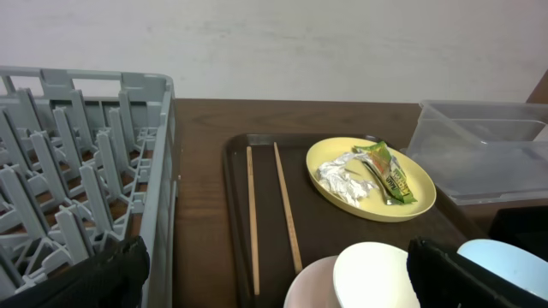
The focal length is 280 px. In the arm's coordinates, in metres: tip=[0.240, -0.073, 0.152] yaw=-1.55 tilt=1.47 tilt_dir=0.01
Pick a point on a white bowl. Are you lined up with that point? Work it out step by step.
White bowl: pixel (376, 274)
Spot straight below the gripper: below the picture
Error right in the picture ≈ 0.082 m
Error up in the picture ≈ 0.056 m
Picture right, in the arm's axes = (cos(yaw), sin(yaw)) = (cos(-1.55), sin(-1.55)) = (0.021, -1.000)
Picture up, in the arm's axes = (-sin(yaw), cos(yaw)) = (1.000, 0.021)
Move = error right × picture right + error up × picture up = 0.082 × (0.021, -1.000) + 0.056 × (1.000, 0.021) = (0.058, -0.081) m
New position = tip + move = (0.240, -0.073) + (0.058, -0.081) = (0.298, -0.154) m
Length of the move = √(0.058² + (-0.081)²) = 0.100 m
Lined up (within 0.02 m)? 0.100 ≥ 0.02, so no
